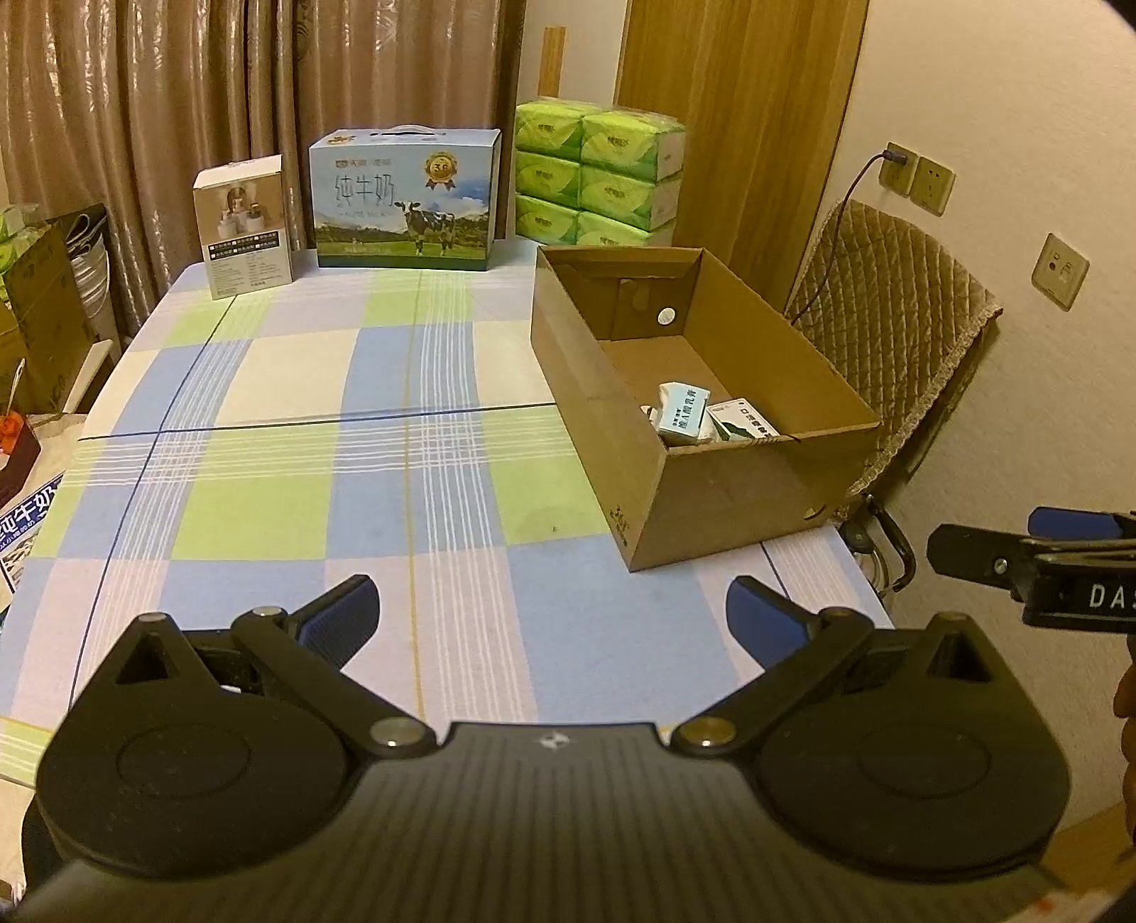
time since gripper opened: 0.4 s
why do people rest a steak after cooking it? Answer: so it keeps its juices when cut
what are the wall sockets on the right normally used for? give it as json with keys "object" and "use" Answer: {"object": "wall socket", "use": "plugging in electrical devices for power"}
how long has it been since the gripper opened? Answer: it's been 0.4 s since the gripper opened.
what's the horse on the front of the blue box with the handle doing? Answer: it's a cow, and it's standing on grass
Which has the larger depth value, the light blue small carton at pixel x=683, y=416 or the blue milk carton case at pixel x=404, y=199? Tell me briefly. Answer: That's the blue milk carton case.
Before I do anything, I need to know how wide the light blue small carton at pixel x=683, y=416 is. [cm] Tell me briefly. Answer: 3.1cm wide.
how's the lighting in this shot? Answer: warm, slightly dim indoor light
